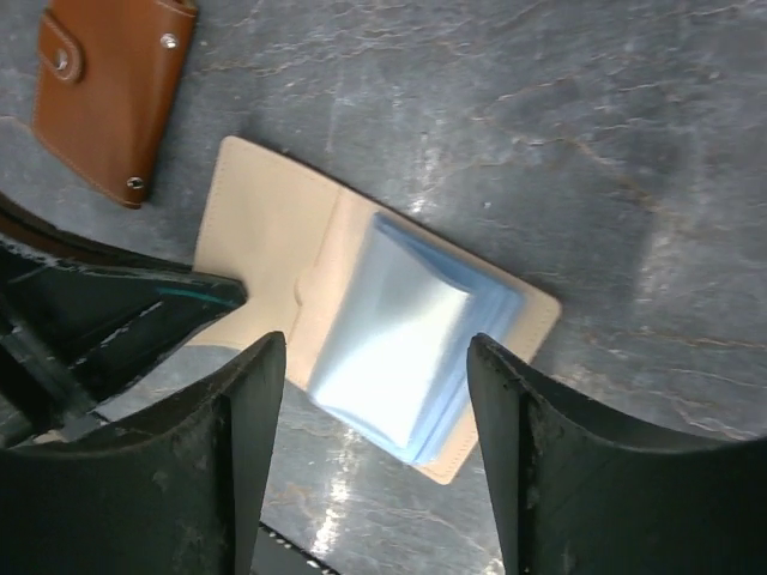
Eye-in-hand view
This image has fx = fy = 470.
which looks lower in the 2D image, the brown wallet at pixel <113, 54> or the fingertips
the fingertips

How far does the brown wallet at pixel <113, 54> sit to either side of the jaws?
12.1 centimeters to the left

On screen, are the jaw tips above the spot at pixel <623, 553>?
yes

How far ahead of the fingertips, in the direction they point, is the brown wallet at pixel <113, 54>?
14.1 centimeters

